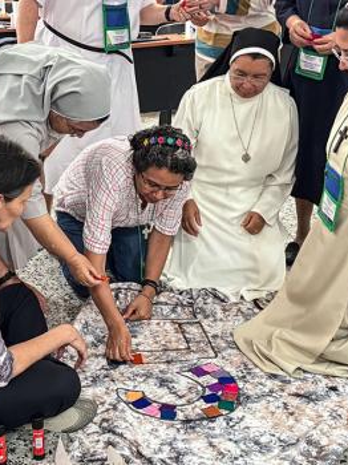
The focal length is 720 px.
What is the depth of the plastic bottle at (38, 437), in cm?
178.7
